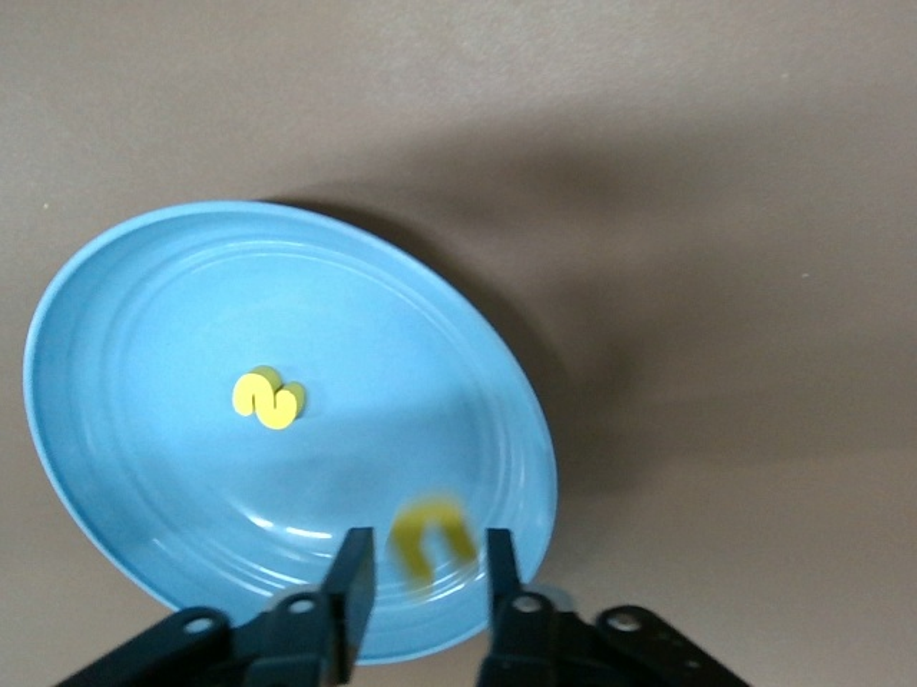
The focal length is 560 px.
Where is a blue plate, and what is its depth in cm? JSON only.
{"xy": [218, 508], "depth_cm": 23.3}
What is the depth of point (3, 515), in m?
0.263
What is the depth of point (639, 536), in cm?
21.9
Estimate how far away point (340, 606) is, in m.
0.123
